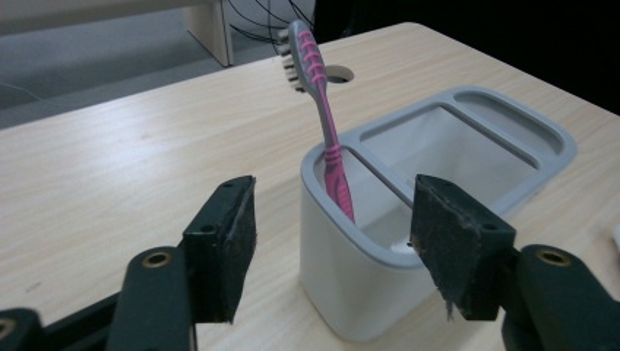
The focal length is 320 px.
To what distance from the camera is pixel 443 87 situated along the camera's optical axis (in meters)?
0.429

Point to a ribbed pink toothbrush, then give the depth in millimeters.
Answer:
(326, 132), 149 millimeters

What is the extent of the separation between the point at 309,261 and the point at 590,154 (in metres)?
0.364

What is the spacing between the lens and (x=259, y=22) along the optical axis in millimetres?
1901

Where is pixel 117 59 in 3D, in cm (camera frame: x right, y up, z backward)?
(-100.6, 60.9, -164.6)

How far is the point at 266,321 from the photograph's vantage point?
20.8cm

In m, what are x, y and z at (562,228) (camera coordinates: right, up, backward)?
(0.224, -0.047, -0.280)

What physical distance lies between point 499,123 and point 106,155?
0.331 metres

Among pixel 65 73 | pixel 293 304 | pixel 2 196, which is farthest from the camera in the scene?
pixel 65 73

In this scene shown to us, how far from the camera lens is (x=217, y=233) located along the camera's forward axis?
68 millimetres

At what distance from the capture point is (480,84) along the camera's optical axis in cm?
43.6

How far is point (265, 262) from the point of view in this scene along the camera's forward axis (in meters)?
0.237

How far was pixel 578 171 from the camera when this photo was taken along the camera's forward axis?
0.333 metres

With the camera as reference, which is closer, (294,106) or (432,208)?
(432,208)

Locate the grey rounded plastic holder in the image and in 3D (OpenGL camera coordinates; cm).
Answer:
[360, 288], at (2.3, -5.1, -14.3)

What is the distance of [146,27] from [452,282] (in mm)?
2312

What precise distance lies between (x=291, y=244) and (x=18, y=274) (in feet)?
0.621

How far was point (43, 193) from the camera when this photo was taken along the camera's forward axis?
0.868ft

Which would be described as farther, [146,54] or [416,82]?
[146,54]
